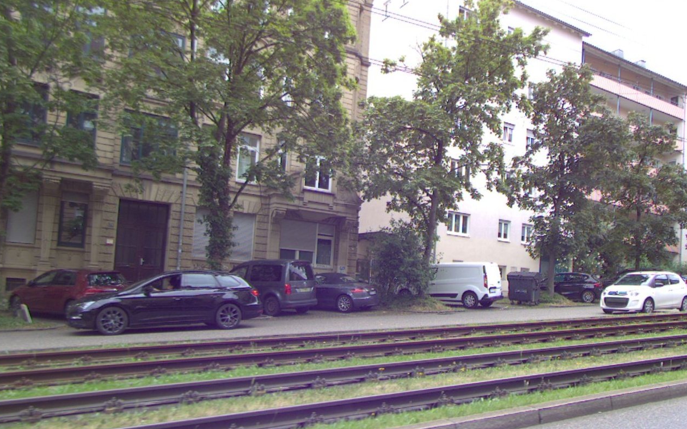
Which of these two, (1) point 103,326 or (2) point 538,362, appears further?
(1) point 103,326

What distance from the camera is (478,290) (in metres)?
21.2

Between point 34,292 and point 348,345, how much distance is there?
38.0ft

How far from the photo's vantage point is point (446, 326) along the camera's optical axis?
11461mm

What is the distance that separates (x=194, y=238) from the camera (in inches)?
892

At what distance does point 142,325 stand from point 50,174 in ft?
32.5

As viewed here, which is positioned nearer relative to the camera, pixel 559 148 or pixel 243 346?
pixel 243 346

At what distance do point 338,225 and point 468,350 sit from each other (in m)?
17.1

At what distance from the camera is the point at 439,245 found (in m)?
28.6

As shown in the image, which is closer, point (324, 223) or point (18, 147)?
point (18, 147)

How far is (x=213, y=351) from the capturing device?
27.8 ft

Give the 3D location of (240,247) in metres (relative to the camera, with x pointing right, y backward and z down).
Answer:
(-4.46, -23.55, 1.41)

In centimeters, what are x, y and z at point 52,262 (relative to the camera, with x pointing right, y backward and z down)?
(-1067, -2003, 173)

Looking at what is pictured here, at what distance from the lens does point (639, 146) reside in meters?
28.3

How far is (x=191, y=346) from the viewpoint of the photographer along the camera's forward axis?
8661 mm

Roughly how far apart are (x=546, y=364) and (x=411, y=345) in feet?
7.95

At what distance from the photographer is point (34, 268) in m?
19.5

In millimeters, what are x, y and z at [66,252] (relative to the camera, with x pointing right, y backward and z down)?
(-10275, -20229, 1399)

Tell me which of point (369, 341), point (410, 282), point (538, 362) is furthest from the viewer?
point (410, 282)

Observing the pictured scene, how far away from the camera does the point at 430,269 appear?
20.4 metres

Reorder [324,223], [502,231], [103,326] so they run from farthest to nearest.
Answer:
[502,231] > [324,223] > [103,326]

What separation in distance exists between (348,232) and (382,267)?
5.42m

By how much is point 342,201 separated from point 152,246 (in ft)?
27.8
